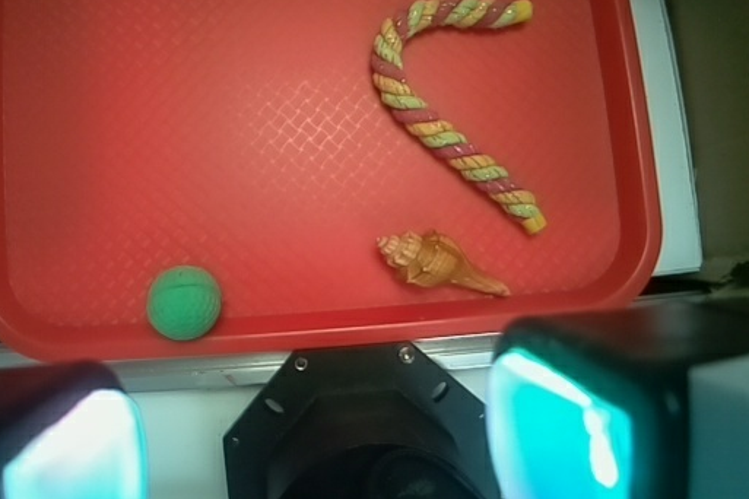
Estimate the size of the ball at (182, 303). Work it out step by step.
Physical span ≈ 3.7 cm
Opposite edges: (146, 303), (221, 303)
Apparent span = 221 - 146 = 75 px
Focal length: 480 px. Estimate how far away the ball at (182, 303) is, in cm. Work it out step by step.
Depth = focal length · physical span / apparent span = 480 · 3.7 / 75 = 23.7 cm
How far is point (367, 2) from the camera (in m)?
0.28
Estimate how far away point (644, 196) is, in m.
0.26
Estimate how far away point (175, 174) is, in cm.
27.4
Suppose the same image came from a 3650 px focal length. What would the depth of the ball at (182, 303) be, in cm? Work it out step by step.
Depth = focal length · physical span / apparent span = 3650 · 3.7 / 75 = 180.1 cm
